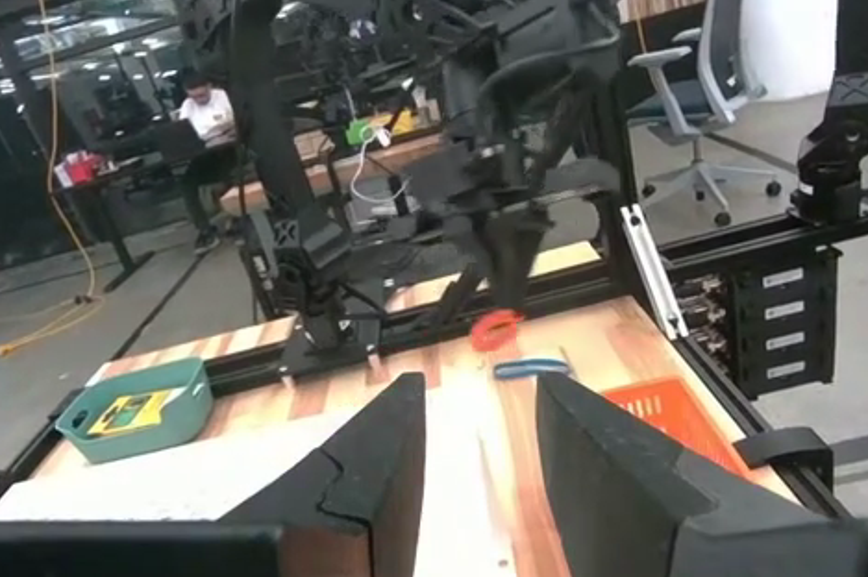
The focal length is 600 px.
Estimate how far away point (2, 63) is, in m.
3.994
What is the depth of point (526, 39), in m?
0.418
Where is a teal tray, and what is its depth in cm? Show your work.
Position in the image: (187, 411)
Edge pixels: (61, 432), (210, 395)
Size in pixels = √((210 - 61)² + (432 - 395)²) = 154 px
True size ≈ 16.3 cm
Depth = focal length × true size / size in pixels = 600 × 16.3 / 154 = 63.5 cm
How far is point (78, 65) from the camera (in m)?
4.006
